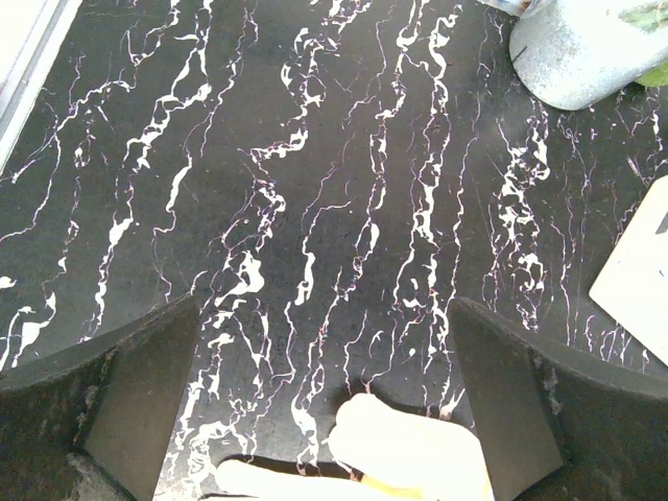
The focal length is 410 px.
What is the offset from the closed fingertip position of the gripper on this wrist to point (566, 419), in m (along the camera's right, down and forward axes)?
(0.047, 0.013, -0.072)

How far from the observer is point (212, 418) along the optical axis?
356 mm

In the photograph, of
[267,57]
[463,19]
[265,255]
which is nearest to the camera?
[265,255]

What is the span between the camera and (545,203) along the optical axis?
0.469 metres

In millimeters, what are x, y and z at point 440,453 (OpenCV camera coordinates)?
(107, 185, 377)

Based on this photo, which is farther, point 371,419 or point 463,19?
point 463,19

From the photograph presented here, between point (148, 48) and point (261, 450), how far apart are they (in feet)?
1.329

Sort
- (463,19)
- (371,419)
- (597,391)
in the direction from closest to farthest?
(597,391), (371,419), (463,19)

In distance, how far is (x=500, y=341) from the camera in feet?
0.349

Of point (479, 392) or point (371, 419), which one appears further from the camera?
point (371, 419)

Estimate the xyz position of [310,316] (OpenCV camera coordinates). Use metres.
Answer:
(-0.015, 0.059, 0.390)

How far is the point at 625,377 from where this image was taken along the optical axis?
0.253 ft

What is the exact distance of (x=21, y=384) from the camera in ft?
0.225

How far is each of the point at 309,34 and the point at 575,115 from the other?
34.2 centimetres

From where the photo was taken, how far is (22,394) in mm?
64

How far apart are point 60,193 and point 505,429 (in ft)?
1.321

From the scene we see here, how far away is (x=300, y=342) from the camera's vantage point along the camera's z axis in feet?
1.259

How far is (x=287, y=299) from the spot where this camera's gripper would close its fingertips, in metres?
0.244

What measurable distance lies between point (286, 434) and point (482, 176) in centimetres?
34.0

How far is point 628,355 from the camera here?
451 millimetres

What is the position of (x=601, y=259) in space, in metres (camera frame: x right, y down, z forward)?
(0.320, 0.006, 0.470)

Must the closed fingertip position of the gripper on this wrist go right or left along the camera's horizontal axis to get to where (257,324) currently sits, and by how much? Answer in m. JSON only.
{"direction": "left", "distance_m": 0.063}

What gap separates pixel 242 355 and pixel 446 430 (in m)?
0.199

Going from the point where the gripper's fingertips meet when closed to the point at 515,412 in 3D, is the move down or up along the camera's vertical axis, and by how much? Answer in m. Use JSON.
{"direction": "down", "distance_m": 0.020}

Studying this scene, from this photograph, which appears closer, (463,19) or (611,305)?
(611,305)

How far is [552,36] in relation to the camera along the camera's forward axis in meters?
0.439

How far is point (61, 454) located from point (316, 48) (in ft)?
1.518
